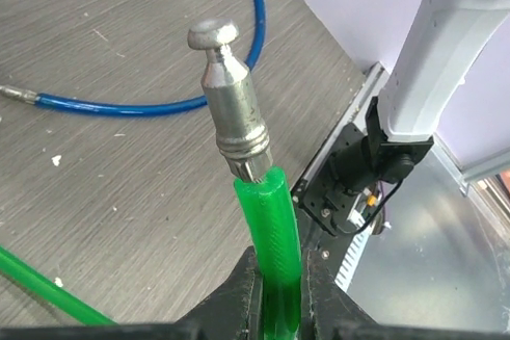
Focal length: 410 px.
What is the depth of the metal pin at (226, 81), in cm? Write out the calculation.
True span: about 3.4 cm
Endpoints: (209, 19), (254, 179)
Span in pixels = sqrt((254 - 209)^2 + (179 - 19)^2) = 166 px
Depth = focal length * true span / span in pixels = 410 * 3.4 / 166 = 8.4 cm
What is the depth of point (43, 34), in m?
0.381
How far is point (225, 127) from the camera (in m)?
0.083
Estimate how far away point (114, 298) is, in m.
0.343
